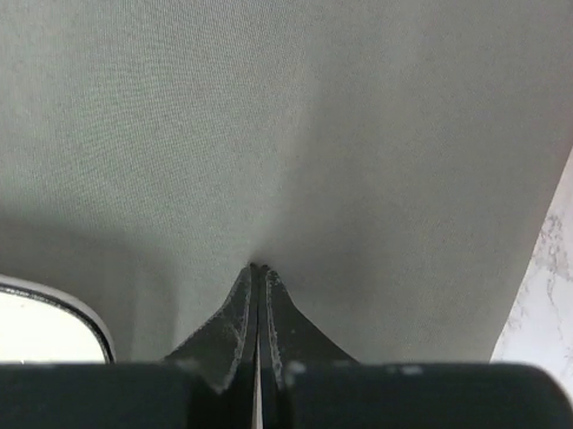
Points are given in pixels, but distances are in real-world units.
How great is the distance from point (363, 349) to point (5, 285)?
0.115m

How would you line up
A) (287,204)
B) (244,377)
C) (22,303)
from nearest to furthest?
1. (244,377)
2. (22,303)
3. (287,204)

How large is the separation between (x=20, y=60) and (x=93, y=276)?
67mm

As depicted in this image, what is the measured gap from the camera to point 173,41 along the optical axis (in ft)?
0.413

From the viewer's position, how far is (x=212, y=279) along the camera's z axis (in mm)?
150

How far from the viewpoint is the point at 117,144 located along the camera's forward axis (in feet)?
0.437

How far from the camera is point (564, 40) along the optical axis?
13.7cm

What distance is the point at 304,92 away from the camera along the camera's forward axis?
0.134 meters

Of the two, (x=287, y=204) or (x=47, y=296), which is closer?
(x=47, y=296)

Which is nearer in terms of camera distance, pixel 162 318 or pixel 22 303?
pixel 22 303

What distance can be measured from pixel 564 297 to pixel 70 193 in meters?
0.173

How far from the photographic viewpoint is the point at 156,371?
0.109 ft

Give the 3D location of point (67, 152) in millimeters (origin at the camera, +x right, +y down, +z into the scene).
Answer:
(-64, -18, 133)

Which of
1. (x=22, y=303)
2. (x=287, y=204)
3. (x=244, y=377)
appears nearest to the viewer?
(x=244, y=377)

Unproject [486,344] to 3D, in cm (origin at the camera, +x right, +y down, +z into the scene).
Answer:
(7.3, 4.8, 17.2)

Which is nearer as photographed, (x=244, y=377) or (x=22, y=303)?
(x=244, y=377)

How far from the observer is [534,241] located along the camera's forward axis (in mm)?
161

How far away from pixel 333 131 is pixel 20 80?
9.0cm

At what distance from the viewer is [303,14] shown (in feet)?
0.415

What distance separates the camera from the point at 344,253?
0.152 metres

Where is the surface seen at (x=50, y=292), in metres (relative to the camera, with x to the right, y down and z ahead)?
(-0.063, 0.021, 0.120)

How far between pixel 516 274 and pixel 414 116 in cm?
7.0

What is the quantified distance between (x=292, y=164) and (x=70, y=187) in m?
0.068
